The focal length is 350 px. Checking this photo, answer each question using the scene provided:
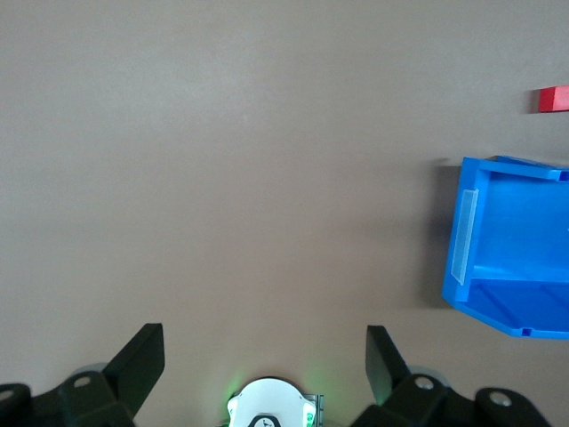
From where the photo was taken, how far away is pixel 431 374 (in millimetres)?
712

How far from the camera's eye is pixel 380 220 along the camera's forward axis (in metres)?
0.632

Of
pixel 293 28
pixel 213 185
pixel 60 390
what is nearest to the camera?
pixel 60 390

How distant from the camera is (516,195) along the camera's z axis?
620 mm

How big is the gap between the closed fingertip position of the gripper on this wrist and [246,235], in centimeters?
49.6

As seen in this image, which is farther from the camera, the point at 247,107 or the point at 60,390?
the point at 247,107

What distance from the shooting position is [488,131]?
580mm

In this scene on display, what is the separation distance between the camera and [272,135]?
60.6 cm

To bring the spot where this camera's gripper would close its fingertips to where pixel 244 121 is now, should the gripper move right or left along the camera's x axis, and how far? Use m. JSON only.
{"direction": "left", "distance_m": 0.065}

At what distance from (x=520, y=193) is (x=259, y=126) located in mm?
486

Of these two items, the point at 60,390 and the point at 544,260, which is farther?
the point at 544,260

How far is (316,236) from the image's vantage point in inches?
25.52

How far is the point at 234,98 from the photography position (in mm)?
592

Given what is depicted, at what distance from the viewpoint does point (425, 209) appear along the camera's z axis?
2.032ft

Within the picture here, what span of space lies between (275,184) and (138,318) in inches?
16.12

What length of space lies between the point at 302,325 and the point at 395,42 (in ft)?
1.779

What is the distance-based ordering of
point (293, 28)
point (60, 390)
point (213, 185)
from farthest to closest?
point (213, 185) → point (293, 28) → point (60, 390)

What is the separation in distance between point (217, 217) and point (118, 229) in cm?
19.8

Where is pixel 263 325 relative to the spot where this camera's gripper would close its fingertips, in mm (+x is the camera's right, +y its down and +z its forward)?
(-38, 158, 540)

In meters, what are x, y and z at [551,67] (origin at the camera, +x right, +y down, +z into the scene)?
(0.425, -0.241, 0.549)

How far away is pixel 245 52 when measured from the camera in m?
0.572

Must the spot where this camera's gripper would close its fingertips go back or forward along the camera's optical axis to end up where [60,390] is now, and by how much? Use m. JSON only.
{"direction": "back", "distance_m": 0.062}

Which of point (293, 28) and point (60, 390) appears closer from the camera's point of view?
point (60, 390)

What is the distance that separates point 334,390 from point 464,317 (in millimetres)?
310

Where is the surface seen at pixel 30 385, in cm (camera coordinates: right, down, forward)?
(-59.5, 39.0, 79.4)

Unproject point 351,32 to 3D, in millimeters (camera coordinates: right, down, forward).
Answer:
(105, -300, 556)

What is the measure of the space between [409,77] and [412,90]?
21 millimetres
